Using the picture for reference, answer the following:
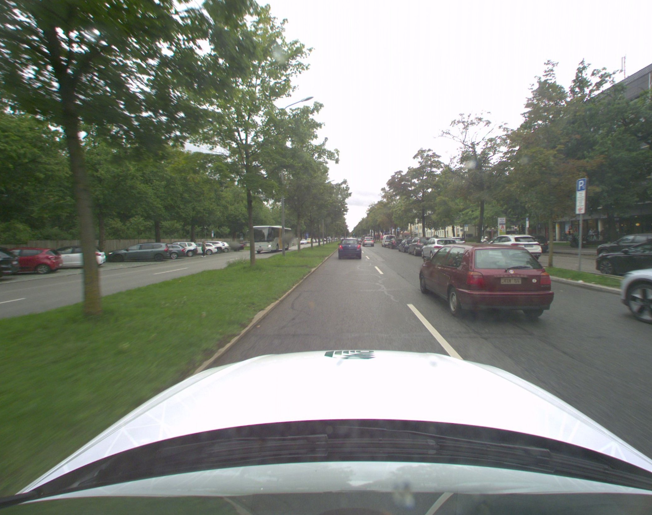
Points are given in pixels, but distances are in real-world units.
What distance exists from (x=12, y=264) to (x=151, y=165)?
1438 centimetres

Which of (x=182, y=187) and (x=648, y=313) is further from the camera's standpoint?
(x=182, y=187)

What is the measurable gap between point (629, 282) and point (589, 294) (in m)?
2.61

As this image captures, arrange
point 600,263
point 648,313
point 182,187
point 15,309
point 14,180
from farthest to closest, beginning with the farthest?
point 182,187
point 14,180
point 600,263
point 15,309
point 648,313

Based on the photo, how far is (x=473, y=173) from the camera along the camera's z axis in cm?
1669

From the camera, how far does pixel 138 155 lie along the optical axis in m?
5.97

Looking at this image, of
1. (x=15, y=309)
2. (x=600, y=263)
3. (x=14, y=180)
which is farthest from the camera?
(x=14, y=180)

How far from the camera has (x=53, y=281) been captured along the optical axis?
1525 cm

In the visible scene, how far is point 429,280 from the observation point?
7.28m

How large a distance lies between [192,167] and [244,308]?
6.58 m

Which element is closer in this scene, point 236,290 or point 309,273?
point 236,290

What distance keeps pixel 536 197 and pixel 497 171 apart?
521cm

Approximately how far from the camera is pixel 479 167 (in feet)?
59.3

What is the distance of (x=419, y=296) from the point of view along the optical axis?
299 inches

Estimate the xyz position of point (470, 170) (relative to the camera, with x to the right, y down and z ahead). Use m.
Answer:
(9.18, -5.46, 18.17)

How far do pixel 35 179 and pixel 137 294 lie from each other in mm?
19442

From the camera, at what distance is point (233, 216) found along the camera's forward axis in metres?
53.9

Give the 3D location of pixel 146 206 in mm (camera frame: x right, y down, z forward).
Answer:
(-15857, -4547, 27680)

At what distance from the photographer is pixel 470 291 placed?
4.86m

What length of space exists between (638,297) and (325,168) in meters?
10.9

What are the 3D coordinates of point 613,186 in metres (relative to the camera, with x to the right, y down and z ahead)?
(23.76, -5.78, 23.00)

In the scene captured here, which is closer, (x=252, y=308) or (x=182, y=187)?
(x=252, y=308)

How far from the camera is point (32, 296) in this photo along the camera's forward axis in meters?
10.1
